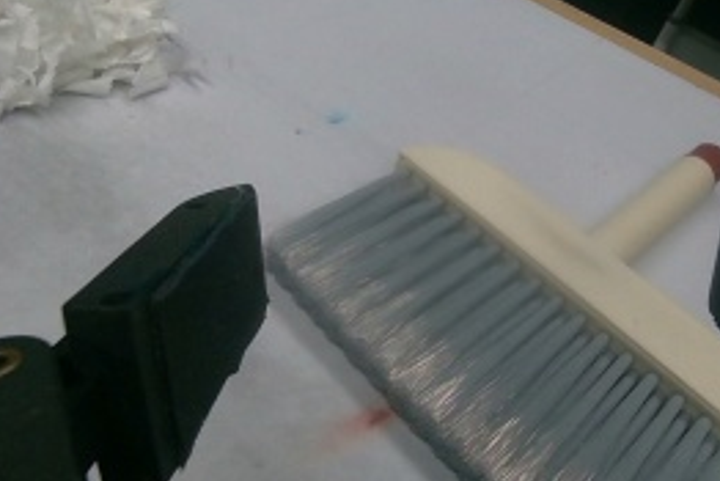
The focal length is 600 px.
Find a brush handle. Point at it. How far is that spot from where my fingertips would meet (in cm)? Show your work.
Where the fingertips would meet: pixel (488, 235), depth ≈ 11.2 cm
Brush handle: pixel (655, 207), depth ≈ 29.7 cm
Ahead = object depth - fingertip depth = 29.7 - 11.2 = 18.5 cm
Right of the fingertips ≈ 9.8 cm
Down from the fingertips ≈ -0.3 cm
Distance = √(ahead² + right² + down²) = √(18.5² + 9.8² + (-0.3)²) = 20.9 cm
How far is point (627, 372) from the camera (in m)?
0.20
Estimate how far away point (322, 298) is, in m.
0.20
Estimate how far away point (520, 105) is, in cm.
34.4
